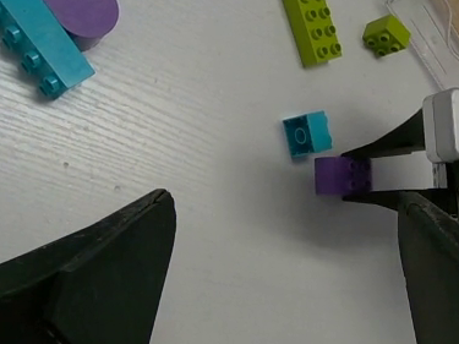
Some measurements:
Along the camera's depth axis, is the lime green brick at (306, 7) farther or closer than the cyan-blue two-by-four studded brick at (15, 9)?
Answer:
farther
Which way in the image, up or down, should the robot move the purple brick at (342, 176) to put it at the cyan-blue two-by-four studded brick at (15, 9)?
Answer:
up
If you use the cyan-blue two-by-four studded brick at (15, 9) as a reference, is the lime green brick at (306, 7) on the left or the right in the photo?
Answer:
right
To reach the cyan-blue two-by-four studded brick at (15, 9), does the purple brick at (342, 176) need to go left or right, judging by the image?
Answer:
left
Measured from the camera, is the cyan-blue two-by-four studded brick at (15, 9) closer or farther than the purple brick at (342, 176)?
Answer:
closer
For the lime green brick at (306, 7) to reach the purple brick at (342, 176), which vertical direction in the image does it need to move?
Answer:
down
